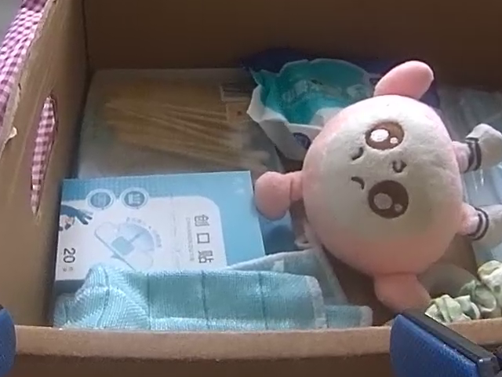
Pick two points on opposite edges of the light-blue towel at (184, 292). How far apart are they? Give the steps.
Real span ≈ 13.9 cm
Endpoints: (61, 295), (340, 289)
Span in the image = √((340 − 61)² + (295 − 289)²) = 279 px
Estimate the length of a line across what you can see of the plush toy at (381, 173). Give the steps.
Real span ≈ 8.9 cm
Endpoints: (332, 117), (446, 248)
Span in the image = √((446 − 332)² + (248 − 117)²) = 174 px
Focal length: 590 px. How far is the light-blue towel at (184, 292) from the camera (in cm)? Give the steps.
Depth = focal length × real span ÷ span in the image = 590 × 13.9 ÷ 279 = 29.4 cm
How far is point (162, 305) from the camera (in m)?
0.271
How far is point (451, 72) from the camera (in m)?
0.410
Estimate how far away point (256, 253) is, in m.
0.295
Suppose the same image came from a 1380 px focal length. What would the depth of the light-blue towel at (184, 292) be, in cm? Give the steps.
Depth = focal length × real span ÷ span in the image = 1380 × 13.9 ÷ 279 = 68.8 cm
